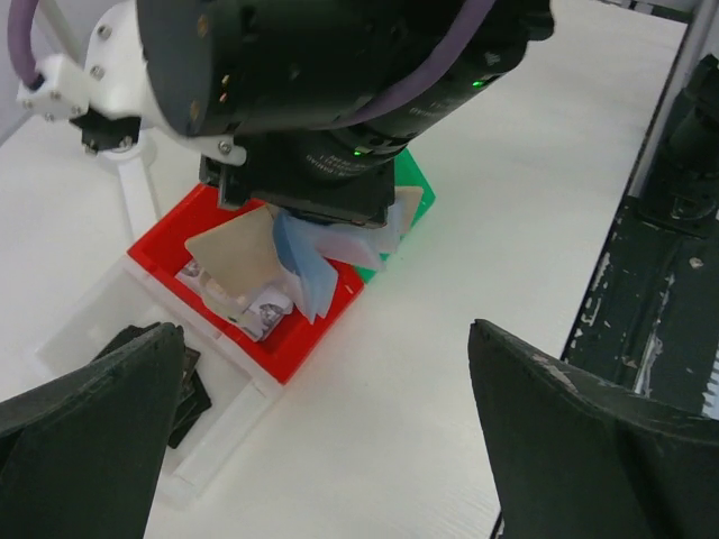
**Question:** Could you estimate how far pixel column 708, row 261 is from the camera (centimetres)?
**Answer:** About 48.7 centimetres.

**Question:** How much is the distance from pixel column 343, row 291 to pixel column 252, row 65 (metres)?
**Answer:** 0.337 metres or so.

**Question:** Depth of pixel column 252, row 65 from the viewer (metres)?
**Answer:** Estimated at 0.116 metres.

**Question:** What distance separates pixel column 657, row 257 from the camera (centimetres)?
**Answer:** Somewhere near 49.2 centimetres.

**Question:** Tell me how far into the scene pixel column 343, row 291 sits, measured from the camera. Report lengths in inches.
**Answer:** I'd estimate 17.5 inches.

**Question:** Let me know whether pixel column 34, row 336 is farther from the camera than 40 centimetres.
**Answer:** yes

